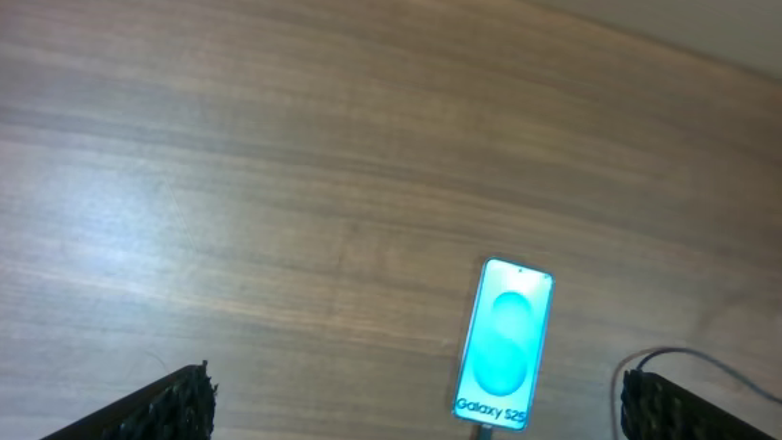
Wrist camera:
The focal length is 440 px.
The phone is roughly 0.070 meters across.
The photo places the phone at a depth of 0.401 meters.
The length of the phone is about 0.146 meters.
